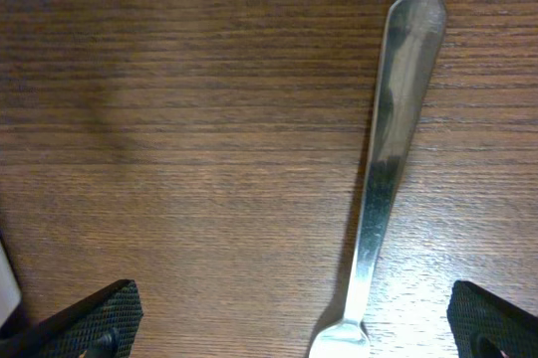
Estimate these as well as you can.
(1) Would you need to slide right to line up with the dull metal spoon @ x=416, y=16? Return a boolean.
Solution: True
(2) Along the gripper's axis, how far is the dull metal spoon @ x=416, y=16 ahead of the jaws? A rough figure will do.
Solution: 4 centimetres
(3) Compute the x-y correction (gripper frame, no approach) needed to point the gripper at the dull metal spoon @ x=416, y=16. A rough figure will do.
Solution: 4 centimetres to the right and 8 centimetres up
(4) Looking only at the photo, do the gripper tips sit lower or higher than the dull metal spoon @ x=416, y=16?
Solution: Lower
